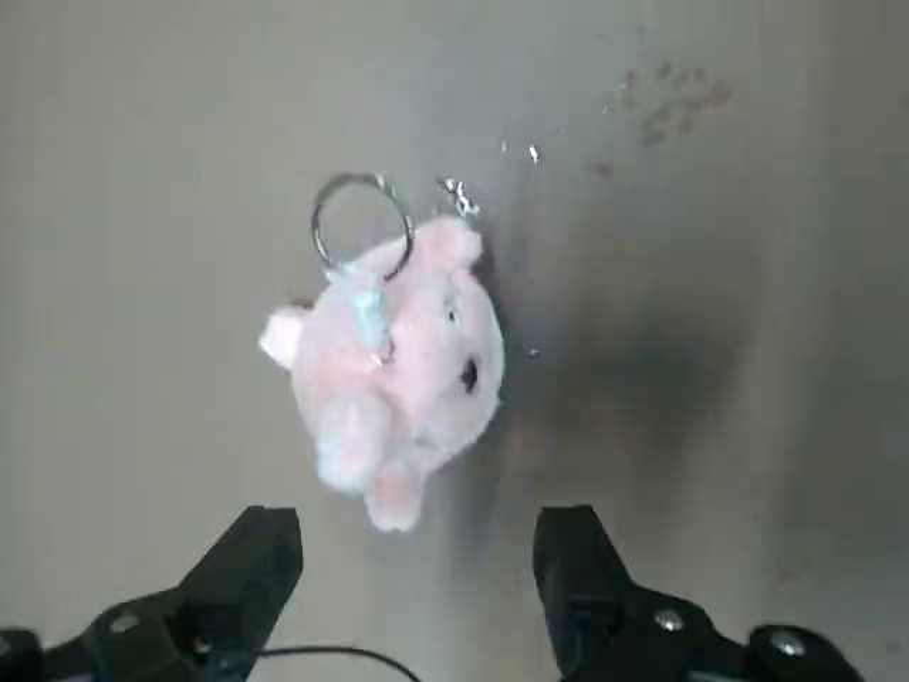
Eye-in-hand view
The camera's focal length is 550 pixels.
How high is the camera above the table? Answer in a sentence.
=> The camera is at 9.0 inches.
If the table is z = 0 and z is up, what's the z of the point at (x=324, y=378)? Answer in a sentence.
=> It's 2.9 inches up.
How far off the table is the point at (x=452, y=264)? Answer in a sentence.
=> Its height is 1.8 inches.
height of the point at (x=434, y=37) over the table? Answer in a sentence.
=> It's 0.0 inches up.
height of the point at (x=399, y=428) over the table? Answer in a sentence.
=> Its height is 2.9 inches.
